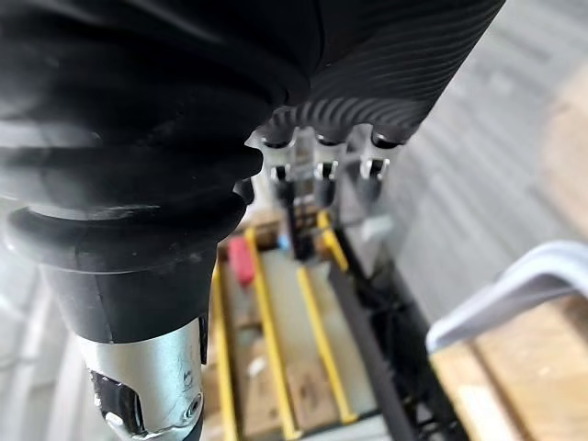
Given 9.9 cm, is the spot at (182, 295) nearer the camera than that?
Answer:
yes
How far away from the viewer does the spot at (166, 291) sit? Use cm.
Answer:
about 7.0 cm
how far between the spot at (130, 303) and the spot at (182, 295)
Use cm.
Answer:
about 1.2 cm
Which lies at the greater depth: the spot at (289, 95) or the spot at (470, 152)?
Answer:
the spot at (470, 152)
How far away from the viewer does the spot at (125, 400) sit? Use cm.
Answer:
about 7.7 cm
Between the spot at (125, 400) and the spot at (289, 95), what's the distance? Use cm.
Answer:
about 9.0 cm
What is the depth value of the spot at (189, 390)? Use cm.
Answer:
about 8.8 cm
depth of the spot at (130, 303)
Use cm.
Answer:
about 6.8 cm
